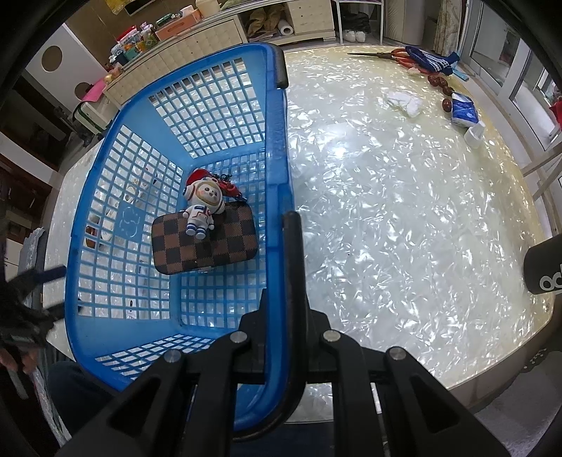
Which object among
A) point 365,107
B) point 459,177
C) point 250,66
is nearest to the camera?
point 250,66

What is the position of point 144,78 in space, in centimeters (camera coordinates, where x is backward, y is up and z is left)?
(-102.7, 118.1, 101.9)

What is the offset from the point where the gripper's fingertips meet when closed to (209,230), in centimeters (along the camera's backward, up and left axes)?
(-6.4, 4.3, 6.8)

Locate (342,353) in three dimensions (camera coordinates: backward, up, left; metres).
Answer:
(-0.063, -0.039, -0.020)

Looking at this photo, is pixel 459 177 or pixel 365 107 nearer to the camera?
pixel 459 177

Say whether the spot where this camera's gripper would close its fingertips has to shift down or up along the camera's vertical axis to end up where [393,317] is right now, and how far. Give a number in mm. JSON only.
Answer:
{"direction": "down", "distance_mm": 47}

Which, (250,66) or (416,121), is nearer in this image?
(250,66)

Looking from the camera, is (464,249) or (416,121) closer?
(464,249)

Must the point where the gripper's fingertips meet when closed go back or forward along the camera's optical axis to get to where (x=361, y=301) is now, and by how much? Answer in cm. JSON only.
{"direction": "forward", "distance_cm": 7.5}

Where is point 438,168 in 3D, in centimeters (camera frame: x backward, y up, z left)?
(-21.7, 9.0, -20.6)

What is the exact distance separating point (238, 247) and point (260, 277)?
0.039 meters

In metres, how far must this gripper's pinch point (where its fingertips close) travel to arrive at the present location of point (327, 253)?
0.110

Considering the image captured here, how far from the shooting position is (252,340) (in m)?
0.075

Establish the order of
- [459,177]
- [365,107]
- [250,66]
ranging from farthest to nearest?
1. [365,107]
2. [459,177]
3. [250,66]

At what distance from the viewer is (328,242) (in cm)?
23.0

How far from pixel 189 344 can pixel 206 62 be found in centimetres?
27.5

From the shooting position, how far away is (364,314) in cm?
20.0

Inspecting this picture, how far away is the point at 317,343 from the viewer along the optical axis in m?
0.072

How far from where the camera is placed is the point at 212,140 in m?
0.232

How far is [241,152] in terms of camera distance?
25.2 centimetres

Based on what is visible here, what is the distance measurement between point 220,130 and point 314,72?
274 millimetres

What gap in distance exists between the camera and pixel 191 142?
0.231m

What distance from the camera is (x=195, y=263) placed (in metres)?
0.184

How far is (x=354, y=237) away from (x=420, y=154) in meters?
0.155

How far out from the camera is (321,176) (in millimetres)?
258

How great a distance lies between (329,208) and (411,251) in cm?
10.6

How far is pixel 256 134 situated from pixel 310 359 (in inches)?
9.11
